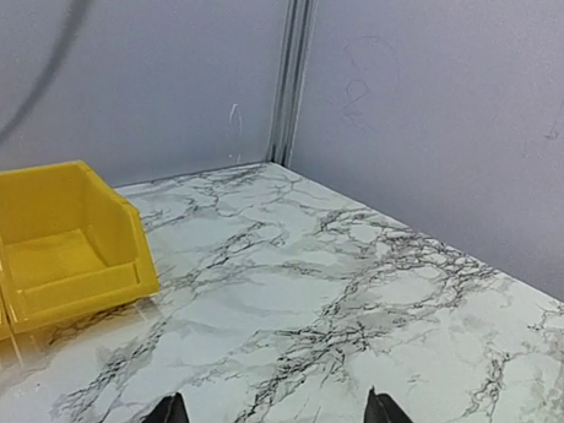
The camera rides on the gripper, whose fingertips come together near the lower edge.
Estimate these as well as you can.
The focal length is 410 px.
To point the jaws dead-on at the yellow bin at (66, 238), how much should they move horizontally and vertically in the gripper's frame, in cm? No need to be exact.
left 22cm, then down 12cm
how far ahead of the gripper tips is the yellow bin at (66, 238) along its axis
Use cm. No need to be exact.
28cm
